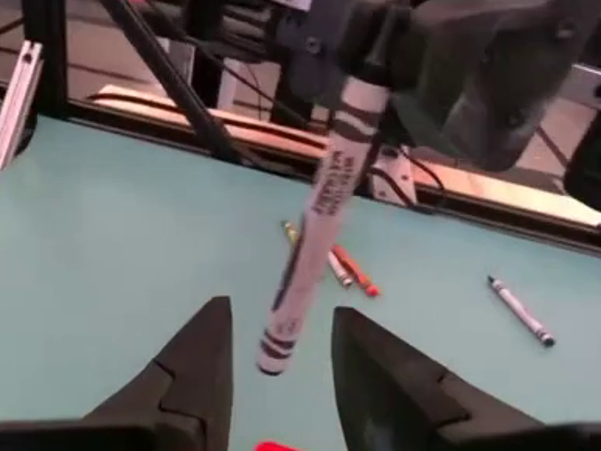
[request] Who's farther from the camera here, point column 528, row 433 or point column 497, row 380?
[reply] point column 497, row 380
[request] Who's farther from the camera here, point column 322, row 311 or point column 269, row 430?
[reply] point column 322, row 311
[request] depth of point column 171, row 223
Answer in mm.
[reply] 495 millimeters
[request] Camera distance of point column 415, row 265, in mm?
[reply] 543 millimeters
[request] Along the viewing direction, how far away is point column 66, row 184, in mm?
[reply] 501 millimeters
